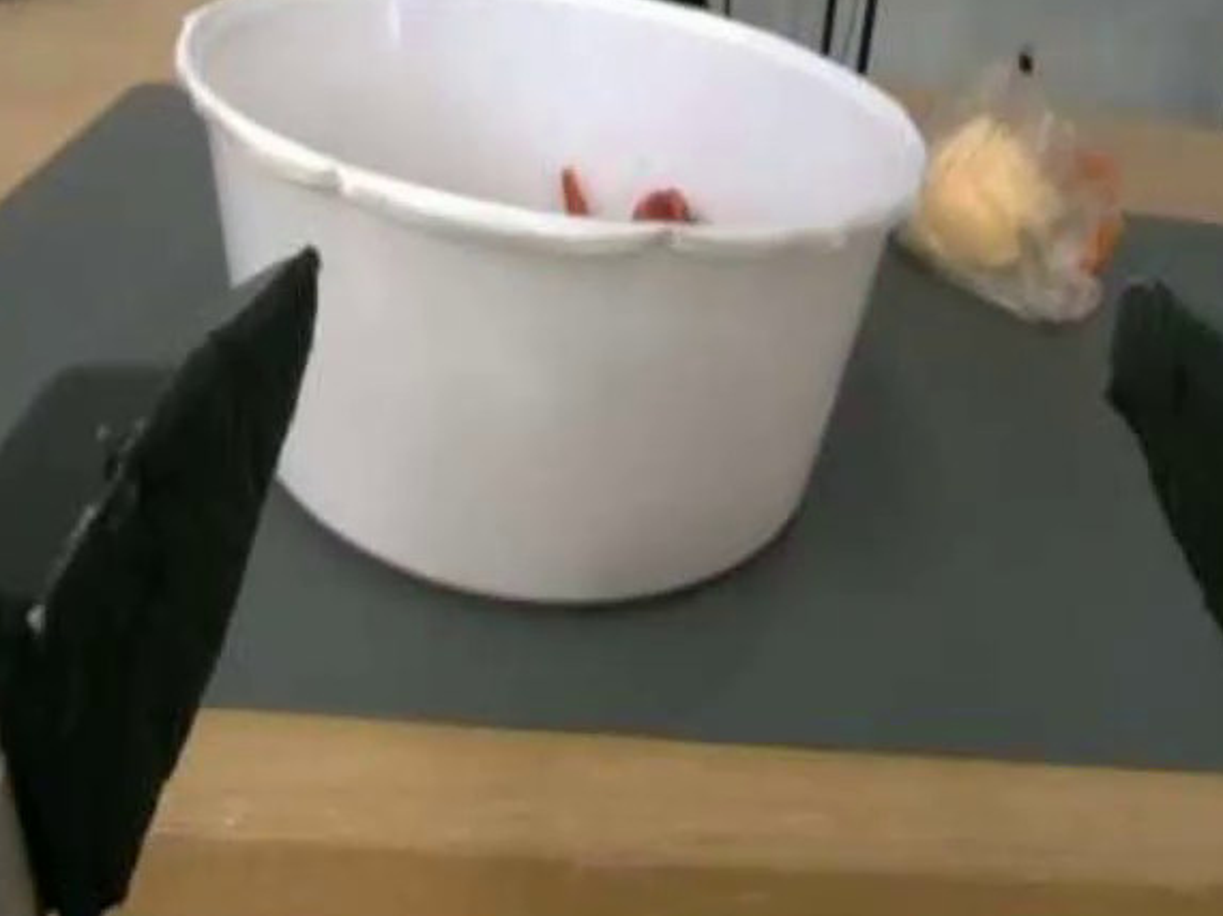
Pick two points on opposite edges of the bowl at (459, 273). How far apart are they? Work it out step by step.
True size: about 17.8 cm
Edges: (222, 224), (850, 355)
Apparent size = sqrt((850 - 222)^2 + (355 - 224)^2) = 642 px
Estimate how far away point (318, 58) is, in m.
0.39
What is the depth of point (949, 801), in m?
0.26
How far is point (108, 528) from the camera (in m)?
0.09
